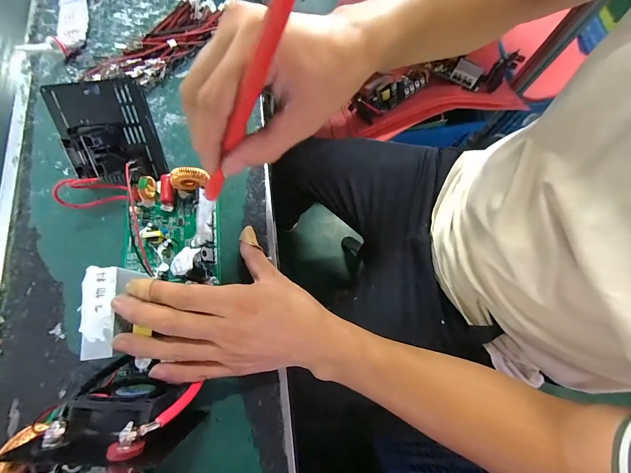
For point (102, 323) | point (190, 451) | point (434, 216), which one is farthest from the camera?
point (434, 216)

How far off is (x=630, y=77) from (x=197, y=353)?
37.3 centimetres

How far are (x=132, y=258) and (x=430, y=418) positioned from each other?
318mm

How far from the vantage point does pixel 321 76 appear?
0.157 metres

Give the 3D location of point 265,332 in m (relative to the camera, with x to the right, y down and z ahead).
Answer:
(-0.040, 0.077, 0.230)

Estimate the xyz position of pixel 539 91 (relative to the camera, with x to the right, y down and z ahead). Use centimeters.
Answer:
(86.7, -56.1, 110.4)

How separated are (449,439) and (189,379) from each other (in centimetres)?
22.9

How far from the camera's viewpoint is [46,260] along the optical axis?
0.952ft

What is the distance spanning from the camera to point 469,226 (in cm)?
33.3

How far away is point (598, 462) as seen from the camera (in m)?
0.214

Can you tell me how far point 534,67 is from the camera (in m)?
0.800

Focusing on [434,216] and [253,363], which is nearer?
[253,363]

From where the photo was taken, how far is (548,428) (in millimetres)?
232

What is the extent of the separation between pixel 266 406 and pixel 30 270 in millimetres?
271

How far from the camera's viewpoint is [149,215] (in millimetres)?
296

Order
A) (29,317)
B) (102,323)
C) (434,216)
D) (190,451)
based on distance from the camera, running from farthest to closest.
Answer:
(434,216) > (29,317) > (190,451) > (102,323)

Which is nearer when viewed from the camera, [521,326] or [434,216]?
[521,326]

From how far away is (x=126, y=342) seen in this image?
0.708 ft

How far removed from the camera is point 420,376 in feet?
0.843

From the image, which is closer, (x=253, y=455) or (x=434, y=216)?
(x=253, y=455)

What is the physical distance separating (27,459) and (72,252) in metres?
0.186

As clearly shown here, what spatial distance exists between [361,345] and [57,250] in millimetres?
319

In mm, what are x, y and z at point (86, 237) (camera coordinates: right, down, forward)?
(-240, 1, 299)
